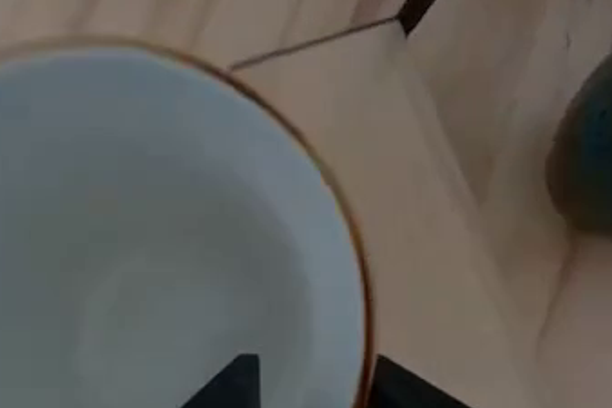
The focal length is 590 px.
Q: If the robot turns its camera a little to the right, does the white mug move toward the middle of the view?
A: no
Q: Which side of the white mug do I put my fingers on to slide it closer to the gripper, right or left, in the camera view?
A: left
